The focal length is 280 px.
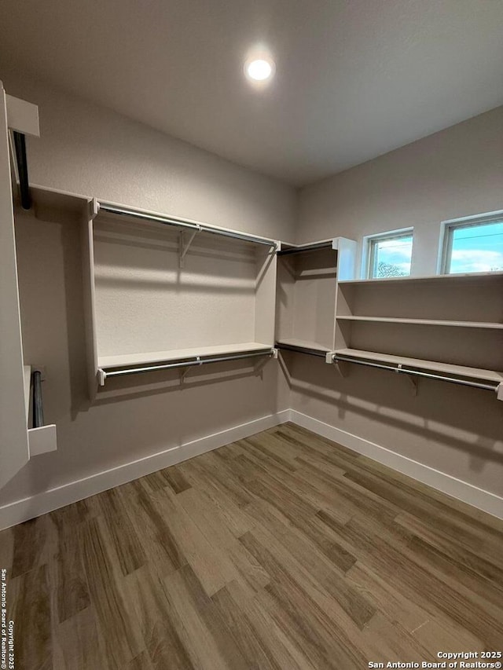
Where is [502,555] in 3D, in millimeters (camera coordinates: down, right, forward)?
(1308, 1487, 1643)

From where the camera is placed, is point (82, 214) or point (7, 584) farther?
point (82, 214)

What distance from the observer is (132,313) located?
2.17 meters

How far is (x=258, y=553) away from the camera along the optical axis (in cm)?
161

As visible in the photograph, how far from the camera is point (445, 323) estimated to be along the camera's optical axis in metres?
1.86

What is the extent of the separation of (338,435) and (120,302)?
2.44 metres

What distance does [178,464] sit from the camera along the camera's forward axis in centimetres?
246

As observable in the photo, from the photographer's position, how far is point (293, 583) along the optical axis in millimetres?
1451

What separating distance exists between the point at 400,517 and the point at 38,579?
2.18 metres

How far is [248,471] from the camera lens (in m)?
2.38

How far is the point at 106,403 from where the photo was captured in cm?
208

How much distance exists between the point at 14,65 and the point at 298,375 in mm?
3288

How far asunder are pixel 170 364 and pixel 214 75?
186 centimetres

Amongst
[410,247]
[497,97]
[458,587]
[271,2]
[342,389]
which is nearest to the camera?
[271,2]

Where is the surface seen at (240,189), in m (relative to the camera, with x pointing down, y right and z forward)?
(-1.41, -0.10, 2.69)

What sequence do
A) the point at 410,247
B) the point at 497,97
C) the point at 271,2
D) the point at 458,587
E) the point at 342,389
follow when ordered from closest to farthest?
the point at 271,2, the point at 458,587, the point at 497,97, the point at 410,247, the point at 342,389

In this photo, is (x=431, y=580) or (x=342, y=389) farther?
(x=342, y=389)

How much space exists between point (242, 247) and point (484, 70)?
6.34 ft

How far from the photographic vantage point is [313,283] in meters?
3.06

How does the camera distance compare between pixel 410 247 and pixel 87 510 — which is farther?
pixel 410 247

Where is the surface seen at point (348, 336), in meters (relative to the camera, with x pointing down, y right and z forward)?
(0.02, 0.96, 2.73)

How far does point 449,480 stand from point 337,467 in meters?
0.83

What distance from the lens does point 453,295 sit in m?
2.06
